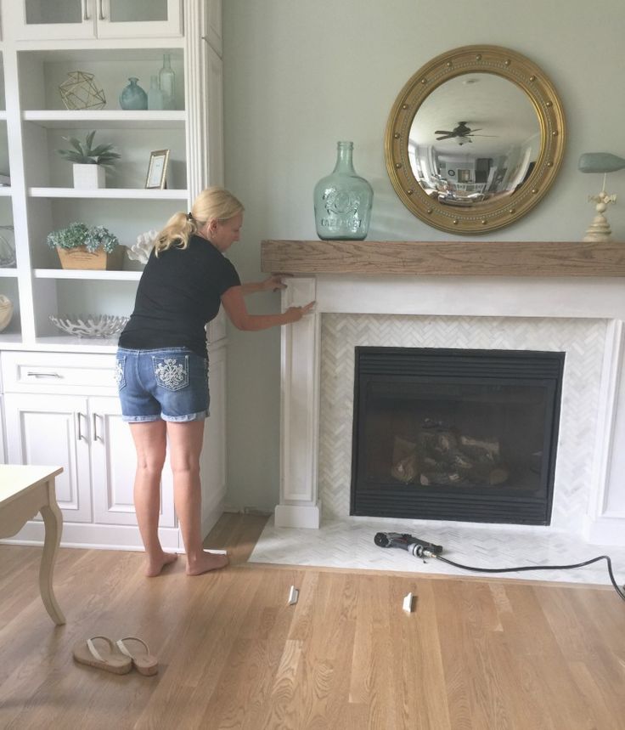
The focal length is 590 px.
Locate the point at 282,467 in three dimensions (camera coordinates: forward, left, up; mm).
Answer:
(2721, 140, -476)

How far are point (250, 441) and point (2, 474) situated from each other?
1.27 metres

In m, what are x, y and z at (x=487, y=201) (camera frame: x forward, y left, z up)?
(2.56, -0.76, 0.71)

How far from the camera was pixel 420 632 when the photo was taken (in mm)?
1975

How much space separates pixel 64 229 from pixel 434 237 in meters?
1.59

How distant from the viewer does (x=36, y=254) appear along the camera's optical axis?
2531 millimetres

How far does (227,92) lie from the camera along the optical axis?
263cm

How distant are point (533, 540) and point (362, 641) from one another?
1.15 m

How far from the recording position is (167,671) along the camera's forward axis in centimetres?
175

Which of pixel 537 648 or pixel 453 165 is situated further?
pixel 453 165

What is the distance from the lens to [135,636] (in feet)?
6.31

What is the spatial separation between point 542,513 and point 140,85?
2668 millimetres

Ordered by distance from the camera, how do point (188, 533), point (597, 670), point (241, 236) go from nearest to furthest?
point (597, 670) → point (188, 533) → point (241, 236)

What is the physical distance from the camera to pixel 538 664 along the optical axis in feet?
5.97

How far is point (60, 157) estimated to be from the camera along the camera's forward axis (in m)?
2.64

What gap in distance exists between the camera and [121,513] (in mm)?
2502

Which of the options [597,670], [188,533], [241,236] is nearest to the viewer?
[597,670]

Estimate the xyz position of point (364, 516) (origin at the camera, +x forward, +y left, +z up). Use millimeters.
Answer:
(2861, -255, -737)

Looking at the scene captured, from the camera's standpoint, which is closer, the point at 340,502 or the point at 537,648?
the point at 537,648

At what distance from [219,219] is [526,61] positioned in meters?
1.46

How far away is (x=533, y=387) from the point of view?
2.73 meters

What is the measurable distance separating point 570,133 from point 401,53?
0.80 m

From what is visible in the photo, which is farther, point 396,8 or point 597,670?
point 396,8
